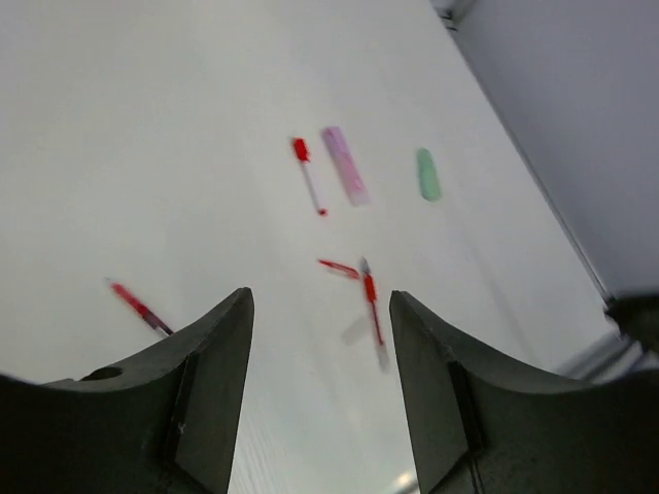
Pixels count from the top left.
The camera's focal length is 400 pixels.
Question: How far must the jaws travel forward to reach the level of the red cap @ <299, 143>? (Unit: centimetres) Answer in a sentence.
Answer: Counting only the direction the gripper points, the red cap @ <299, 143> is ahead of the jaw tips by 35.0 cm.

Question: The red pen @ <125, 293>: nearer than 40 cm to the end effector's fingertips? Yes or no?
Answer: Yes.

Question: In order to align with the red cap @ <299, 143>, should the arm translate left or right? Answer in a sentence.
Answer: For alignment with the red cap @ <299, 143>, the direction of travel is left.

